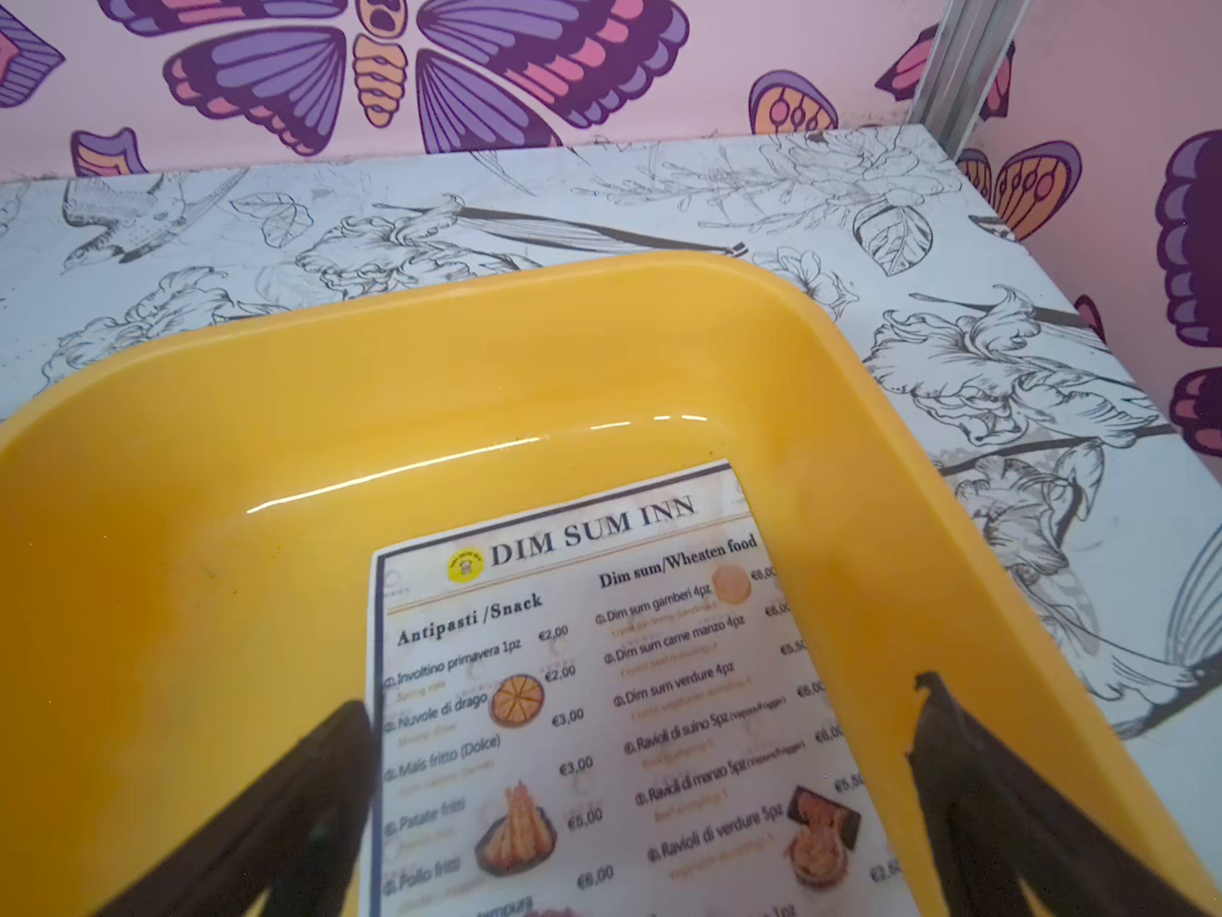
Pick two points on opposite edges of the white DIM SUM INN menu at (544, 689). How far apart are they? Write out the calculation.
True span: about 14.4 cm
Endpoints: (369, 689), (822, 689)
Apparent span = 822 - 369 = 453 px
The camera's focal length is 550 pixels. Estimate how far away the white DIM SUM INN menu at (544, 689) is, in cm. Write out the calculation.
Distance = focal length * true span / apparent span = 550 * 14.4 / 453 = 17.5 cm
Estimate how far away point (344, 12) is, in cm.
34.3
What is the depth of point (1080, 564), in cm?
20.0
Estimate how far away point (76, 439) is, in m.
0.151
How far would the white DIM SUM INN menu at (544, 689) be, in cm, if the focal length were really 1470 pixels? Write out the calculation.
Distance = focal length * true span / apparent span = 1470 * 14.4 / 453 = 46.7 cm
